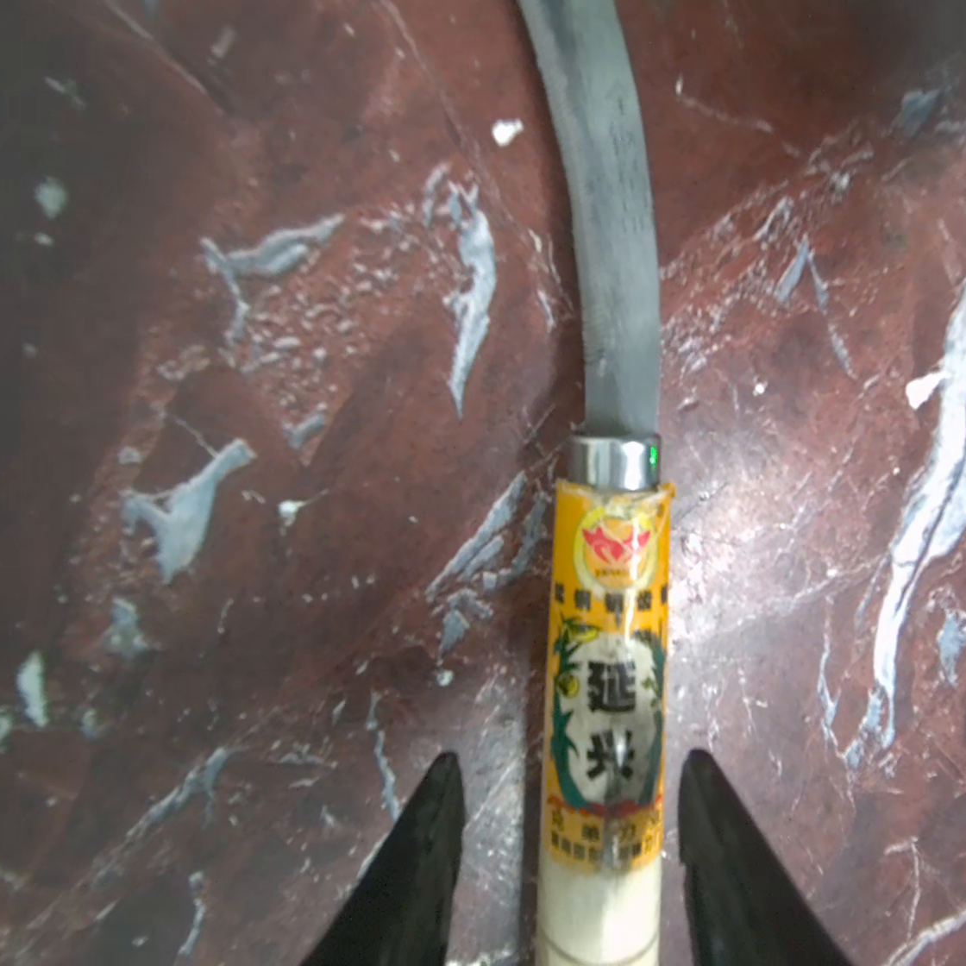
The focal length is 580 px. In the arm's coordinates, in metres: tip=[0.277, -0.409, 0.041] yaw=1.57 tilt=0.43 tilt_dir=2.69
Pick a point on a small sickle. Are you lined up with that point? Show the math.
Small sickle: pixel (603, 647)
Going straight down, the gripper lands at: (566, 761)
Offset right in the picture ≈ 0.006 m
Offset up in the picture ≈ 0.019 m
Picture right, in the arm's axes = (cos(yaw), sin(yaw)) = (cos(1.57), sin(1.57)) = (0.001, 1.000)
Picture up, in the arm's axes = (-sin(yaw), cos(yaw)) = (-1.000, 0.001)
Move = offset right × picture right + offset up × picture up = 0.006 × (0.001, 1.000) + 0.019 × (-1.000, 0.001) = (-0.019, 0.006) m
New position = tip + move = (0.277, -0.409) + (-0.019, 0.006) = (0.258, -0.403) m
Distance to move = √((-0.019)² + 0.006²) = 0.01992 m
Lined up (within 0.02 m)? 0.01992 < 0.02, so yes
